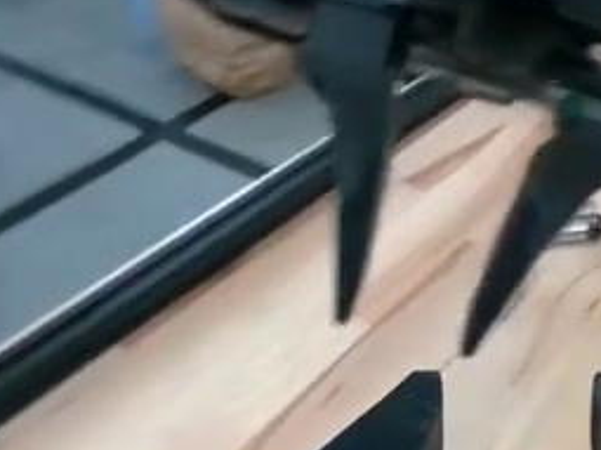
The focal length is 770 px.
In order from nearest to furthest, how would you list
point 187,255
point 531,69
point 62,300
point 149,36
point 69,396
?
point 531,69
point 69,396
point 187,255
point 62,300
point 149,36

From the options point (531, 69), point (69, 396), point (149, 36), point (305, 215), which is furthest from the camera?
point (149, 36)

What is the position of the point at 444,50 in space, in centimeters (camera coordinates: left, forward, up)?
(-4.1, 21.9, 5.0)

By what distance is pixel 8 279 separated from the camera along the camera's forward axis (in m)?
2.05

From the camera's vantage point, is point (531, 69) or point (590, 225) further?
point (590, 225)

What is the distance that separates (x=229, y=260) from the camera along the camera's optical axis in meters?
0.47

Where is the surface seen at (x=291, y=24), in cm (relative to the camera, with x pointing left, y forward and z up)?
(0.1, 22.1, 5.5)

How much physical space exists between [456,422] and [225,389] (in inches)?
4.51

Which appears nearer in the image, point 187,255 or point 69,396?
point 69,396

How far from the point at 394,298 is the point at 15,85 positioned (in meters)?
2.79

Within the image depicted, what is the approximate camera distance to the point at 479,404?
35.9 centimetres

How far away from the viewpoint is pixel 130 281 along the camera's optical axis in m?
0.44

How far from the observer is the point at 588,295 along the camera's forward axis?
1.355 feet

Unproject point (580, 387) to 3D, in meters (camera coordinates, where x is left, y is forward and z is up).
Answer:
(-0.140, 0.360, -0.081)

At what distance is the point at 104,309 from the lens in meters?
0.42

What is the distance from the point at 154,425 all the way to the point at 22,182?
7.196 feet

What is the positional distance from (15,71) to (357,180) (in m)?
3.07

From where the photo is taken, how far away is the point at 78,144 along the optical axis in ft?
8.53

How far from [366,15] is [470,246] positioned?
26.3 cm

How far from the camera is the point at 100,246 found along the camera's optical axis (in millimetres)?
2126

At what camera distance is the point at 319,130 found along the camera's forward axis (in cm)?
257.1

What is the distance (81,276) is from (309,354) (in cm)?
171.6

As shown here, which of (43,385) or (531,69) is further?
(43,385)
